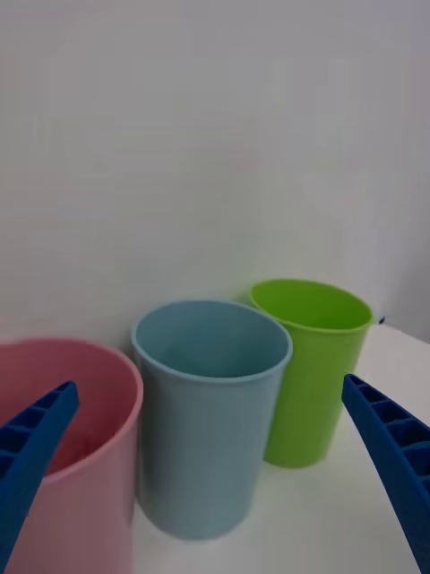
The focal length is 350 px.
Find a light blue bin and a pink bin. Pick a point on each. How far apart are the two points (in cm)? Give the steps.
Light blue bin: pixel (210, 389), depth ≈ 30.1 cm
Pink bin: pixel (84, 508), depth ≈ 22.9 cm
Gap across the image ≈ 10.1 cm
Depth gap = 30.1 - 22.9 = 7.2 cm
Total distance = √(gap across the image² + depth gap²) = √(10.1² + 7.2²) = 12.4 cm
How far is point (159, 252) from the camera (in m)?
0.409
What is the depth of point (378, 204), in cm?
69.7
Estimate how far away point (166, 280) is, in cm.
42.8
